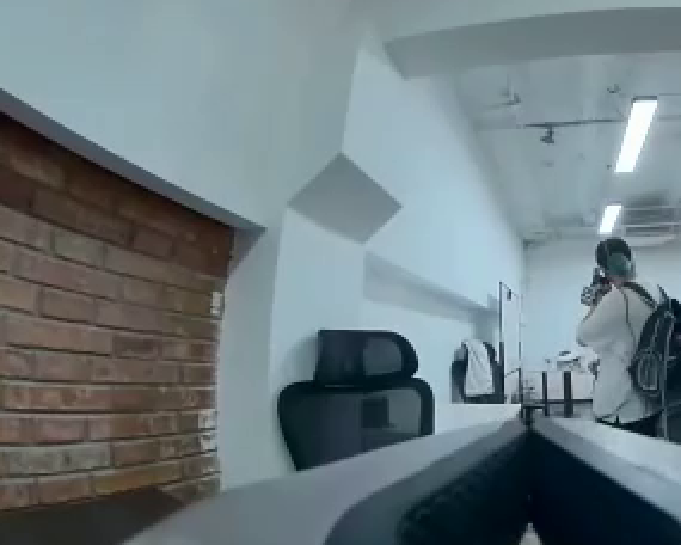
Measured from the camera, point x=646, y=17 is sixty-seven centimetres away.
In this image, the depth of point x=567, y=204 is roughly three hundred seventy centimetres.
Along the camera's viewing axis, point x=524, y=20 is eighty-seven centimetres out.
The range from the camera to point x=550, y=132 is two hundred fifty-six centimetres.
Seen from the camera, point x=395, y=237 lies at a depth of one hundred sixty-two centimetres.
